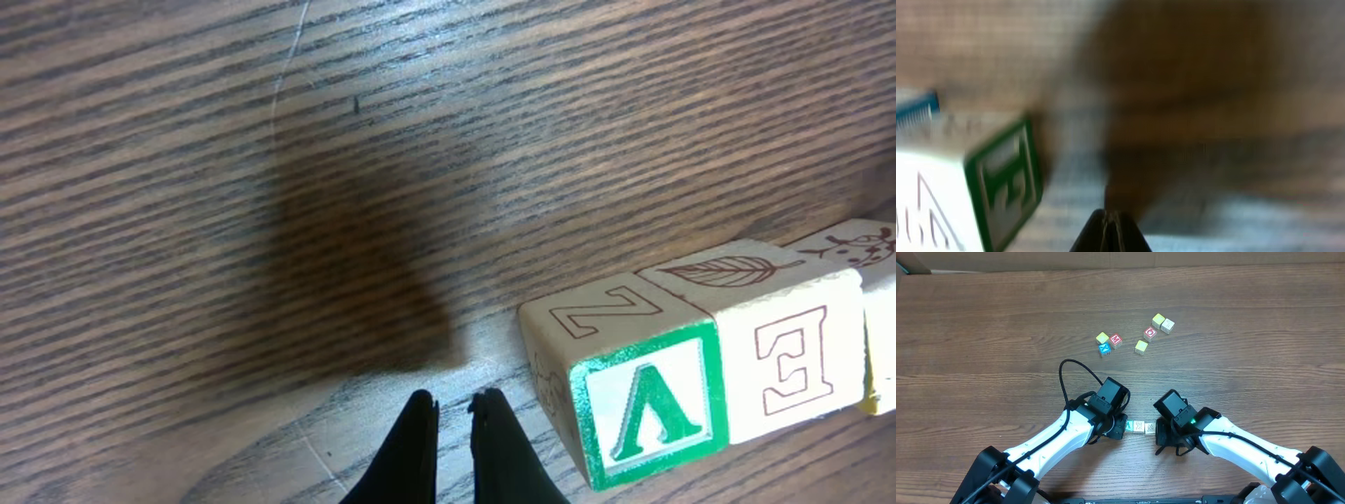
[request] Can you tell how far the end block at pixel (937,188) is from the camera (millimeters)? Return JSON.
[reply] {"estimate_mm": 70}
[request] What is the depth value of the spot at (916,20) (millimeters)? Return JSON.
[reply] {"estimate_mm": 89}
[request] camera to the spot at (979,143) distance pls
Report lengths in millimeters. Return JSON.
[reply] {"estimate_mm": 75}
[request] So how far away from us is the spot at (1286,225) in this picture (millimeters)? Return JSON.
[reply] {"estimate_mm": 89}
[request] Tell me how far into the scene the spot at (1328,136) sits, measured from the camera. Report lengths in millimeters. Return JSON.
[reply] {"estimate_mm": 78}
